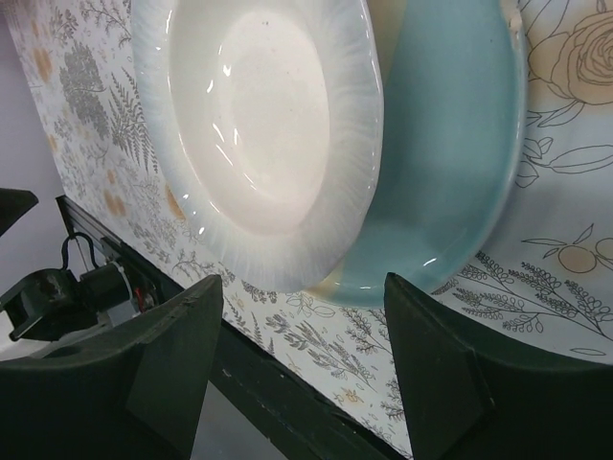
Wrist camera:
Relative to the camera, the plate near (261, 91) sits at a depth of twenty centimetres.
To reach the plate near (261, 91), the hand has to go left.
